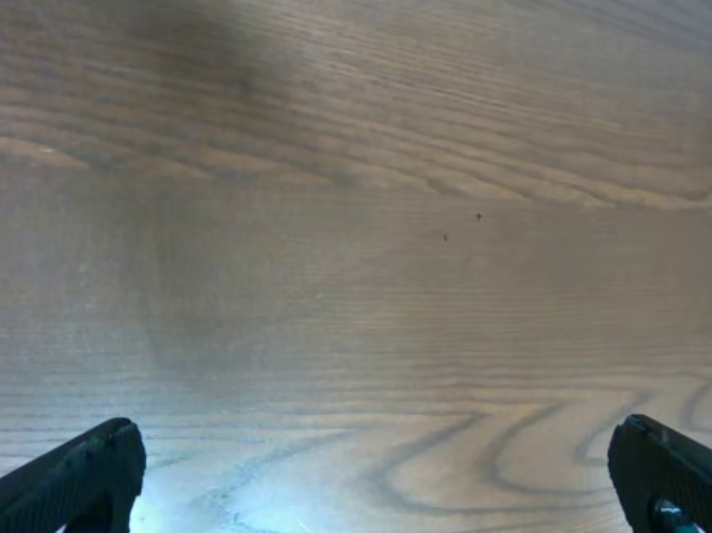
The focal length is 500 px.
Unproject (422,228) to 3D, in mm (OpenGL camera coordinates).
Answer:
(54, 31, -400)

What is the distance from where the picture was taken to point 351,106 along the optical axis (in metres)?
0.39

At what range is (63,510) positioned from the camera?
0.244ft

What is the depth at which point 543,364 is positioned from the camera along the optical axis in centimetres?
42.5

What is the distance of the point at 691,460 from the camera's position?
2.79 inches

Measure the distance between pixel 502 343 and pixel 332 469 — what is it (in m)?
0.17

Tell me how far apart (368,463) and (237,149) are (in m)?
0.24

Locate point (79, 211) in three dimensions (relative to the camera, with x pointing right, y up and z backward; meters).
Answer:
(-0.172, 0.035, -0.318)

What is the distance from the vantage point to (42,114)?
0.32 meters

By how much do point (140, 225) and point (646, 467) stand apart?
31.7cm

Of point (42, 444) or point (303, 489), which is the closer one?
point (42, 444)

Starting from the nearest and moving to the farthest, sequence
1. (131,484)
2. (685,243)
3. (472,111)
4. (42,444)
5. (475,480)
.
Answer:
(131,484) → (42,444) → (475,480) → (472,111) → (685,243)

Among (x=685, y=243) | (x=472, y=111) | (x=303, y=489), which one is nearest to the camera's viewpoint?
(x=303, y=489)

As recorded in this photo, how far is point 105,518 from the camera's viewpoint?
0.09 metres

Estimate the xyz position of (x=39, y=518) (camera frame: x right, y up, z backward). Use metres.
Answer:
(-0.043, -0.034, -0.069)

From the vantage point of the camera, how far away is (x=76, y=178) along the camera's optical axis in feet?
1.05

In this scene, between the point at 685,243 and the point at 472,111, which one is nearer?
the point at 472,111

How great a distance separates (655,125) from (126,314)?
531mm

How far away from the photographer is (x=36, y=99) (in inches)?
12.47

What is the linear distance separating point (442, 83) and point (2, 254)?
34.1cm

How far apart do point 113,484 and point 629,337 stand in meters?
0.48

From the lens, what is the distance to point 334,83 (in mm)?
388
